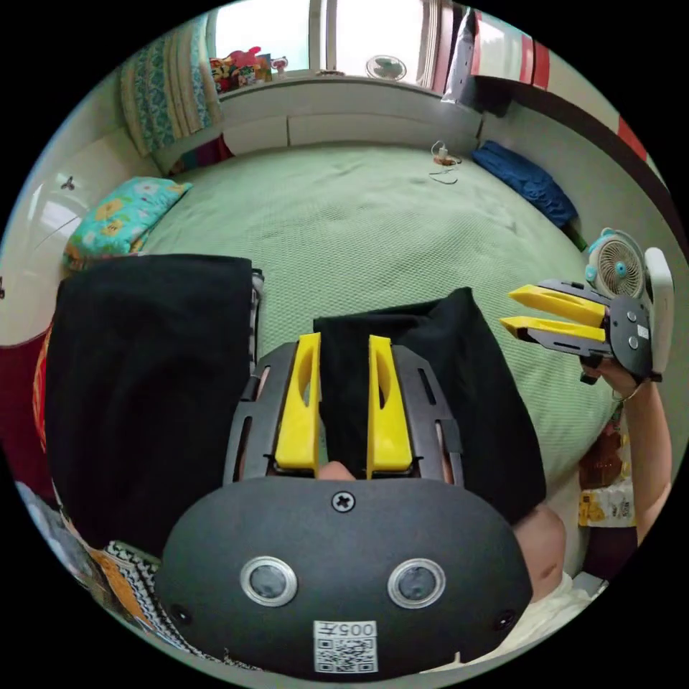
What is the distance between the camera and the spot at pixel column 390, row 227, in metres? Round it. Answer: ~0.41 metres
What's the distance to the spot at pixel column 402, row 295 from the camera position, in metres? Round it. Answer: ~0.33 metres
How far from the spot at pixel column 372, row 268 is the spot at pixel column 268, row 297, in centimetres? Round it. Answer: ~19 centimetres
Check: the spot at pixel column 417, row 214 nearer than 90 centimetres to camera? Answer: yes
